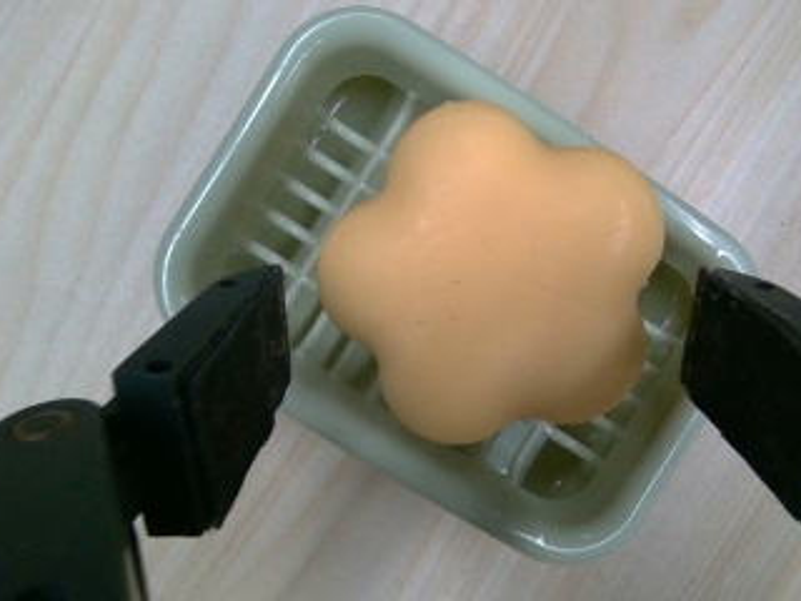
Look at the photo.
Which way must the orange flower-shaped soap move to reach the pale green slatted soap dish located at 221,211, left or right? left
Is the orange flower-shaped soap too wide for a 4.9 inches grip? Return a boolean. false
